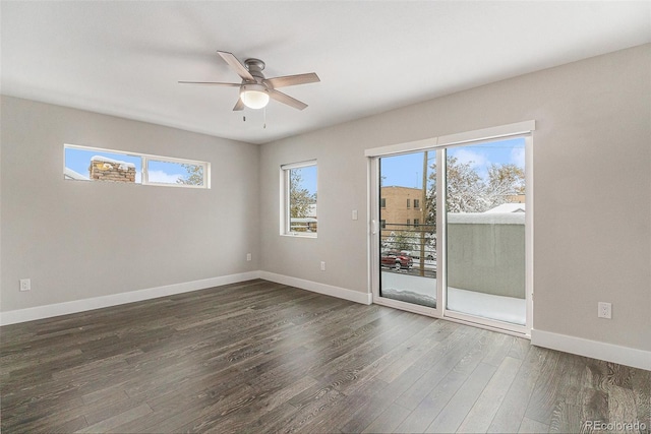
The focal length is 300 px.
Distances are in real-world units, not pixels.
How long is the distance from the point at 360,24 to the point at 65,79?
2861 millimetres

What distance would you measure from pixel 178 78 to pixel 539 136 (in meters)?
3.41

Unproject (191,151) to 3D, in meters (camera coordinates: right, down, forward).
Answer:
(-2.11, -1.03, 4.75)

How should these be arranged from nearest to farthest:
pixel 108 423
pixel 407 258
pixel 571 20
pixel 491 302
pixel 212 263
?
1. pixel 108 423
2. pixel 571 20
3. pixel 491 302
4. pixel 407 258
5. pixel 212 263

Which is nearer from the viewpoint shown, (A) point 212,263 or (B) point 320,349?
(B) point 320,349

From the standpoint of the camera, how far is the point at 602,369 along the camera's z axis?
2.28 metres

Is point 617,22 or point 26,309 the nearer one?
point 617,22

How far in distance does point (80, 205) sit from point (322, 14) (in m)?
3.71

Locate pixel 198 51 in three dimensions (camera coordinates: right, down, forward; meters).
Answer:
(-1.00, -1.31, 2.38)

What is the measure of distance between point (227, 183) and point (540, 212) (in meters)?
4.46

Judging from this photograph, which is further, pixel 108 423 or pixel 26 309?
pixel 26 309

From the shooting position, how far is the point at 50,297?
3.55 meters

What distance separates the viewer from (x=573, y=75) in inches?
101

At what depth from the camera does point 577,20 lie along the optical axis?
6.68 feet

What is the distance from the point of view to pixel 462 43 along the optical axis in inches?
90.3

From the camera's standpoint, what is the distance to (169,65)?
262 cm

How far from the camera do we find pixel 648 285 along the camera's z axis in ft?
7.45

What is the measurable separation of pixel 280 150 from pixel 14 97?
3281mm

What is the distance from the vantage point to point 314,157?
469 cm

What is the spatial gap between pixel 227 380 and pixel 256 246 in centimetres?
360

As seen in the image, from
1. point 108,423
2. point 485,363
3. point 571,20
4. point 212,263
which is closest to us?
point 108,423

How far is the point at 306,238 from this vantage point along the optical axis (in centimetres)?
485

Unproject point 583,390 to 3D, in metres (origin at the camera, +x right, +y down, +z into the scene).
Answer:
(1.72, 1.16, 2.00)
